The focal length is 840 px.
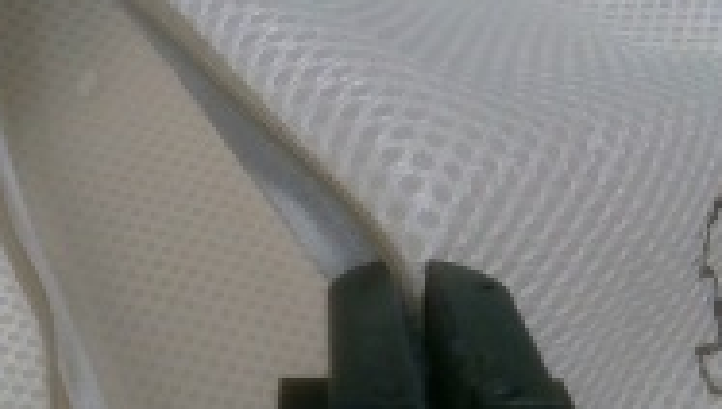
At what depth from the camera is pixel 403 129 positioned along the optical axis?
132mm

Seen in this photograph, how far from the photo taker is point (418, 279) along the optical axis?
0.12m

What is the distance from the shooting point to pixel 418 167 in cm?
12.8

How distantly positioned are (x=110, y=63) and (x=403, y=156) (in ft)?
0.30

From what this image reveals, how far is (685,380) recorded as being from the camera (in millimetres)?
194

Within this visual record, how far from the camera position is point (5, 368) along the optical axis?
16.3 centimetres

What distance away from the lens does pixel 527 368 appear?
8.1 centimetres

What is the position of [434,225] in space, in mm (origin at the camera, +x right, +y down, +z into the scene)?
(11, 3, 125)

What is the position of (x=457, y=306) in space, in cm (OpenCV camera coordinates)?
(1.1, 1.1, 9.3)

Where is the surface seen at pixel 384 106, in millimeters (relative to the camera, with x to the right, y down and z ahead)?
(4, -15, 134)

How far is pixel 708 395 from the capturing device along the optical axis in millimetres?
196

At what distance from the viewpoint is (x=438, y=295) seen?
9.7 centimetres

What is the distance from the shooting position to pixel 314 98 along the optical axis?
134 mm
